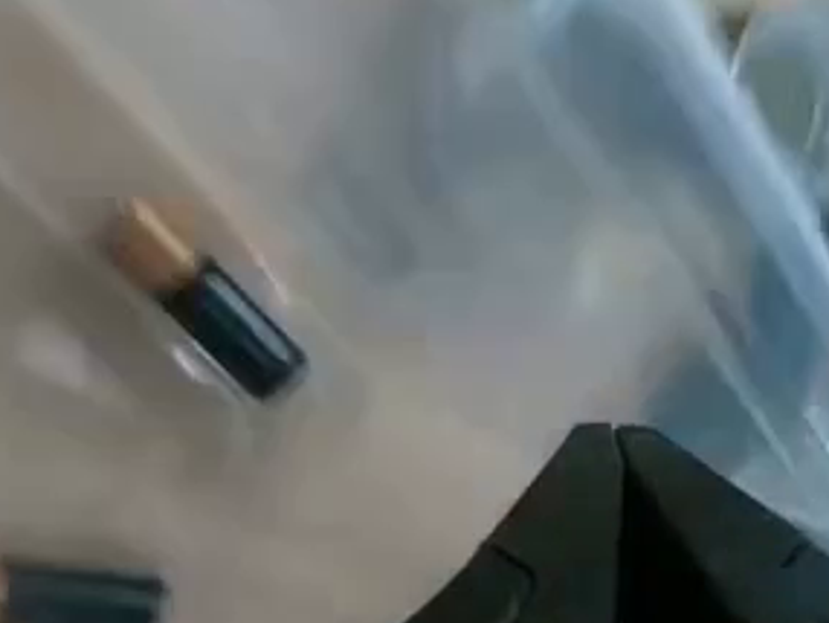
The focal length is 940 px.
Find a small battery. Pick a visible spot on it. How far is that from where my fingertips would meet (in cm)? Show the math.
Where the fingertips would meet: at (628, 463), depth ~ 10.9 cm
Small battery: at (181, 276), depth ~ 20.2 cm
Ahead = object depth - fingertip depth = 20.2 - 10.9 = 9.3 cm
Right of the fingertips ~ -8.7 cm
Down from the fingertips ~ -2.4 cm
Distance = sqrt(ahead**2 + right**2 + down**2) = sqrt(9.3**2 + (-8.7)**2 + (-2.4)**2) = 13.0 cm
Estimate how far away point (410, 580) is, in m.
0.244
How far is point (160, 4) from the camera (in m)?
0.190
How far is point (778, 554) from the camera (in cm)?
7.2
